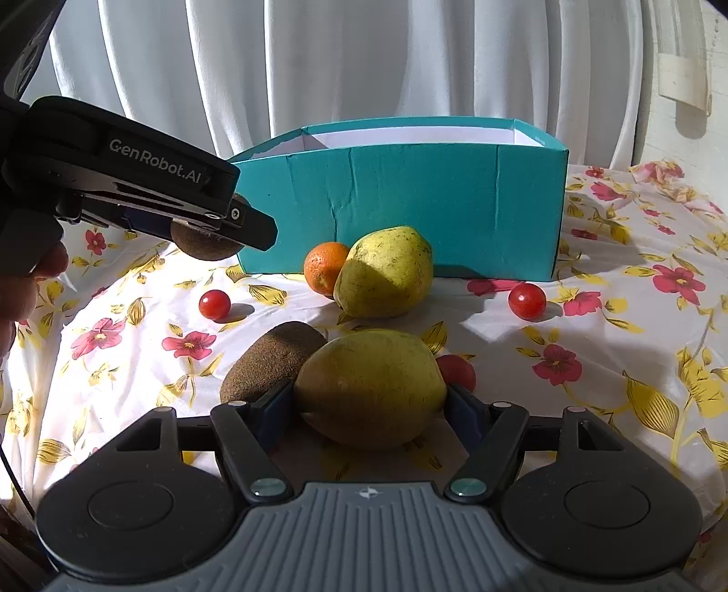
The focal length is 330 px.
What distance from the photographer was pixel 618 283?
239 millimetres

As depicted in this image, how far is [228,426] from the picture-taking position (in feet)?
0.259

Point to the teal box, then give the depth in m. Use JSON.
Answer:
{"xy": [410, 205], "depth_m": 0.239}

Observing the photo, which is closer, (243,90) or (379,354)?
(379,354)

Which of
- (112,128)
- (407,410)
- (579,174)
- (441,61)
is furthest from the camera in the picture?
(579,174)

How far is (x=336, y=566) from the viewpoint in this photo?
38 millimetres

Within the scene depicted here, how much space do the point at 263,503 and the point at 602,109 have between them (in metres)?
0.753

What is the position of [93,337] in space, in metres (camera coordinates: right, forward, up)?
(-0.278, 0.261, -0.031)

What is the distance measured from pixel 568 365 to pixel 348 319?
0.498 ft

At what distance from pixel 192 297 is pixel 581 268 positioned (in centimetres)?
36.3

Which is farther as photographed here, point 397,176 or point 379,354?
point 397,176

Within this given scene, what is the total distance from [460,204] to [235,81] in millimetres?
457

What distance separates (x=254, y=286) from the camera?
0.958 feet

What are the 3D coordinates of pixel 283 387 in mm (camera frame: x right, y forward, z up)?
(-32, 123, -30)

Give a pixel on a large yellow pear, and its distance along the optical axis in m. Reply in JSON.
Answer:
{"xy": [371, 383], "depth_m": 0.112}

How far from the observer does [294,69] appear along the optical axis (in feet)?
1.408

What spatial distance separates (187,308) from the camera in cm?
27.7

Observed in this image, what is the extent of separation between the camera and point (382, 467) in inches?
5.90

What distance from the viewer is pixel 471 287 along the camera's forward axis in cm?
25.9
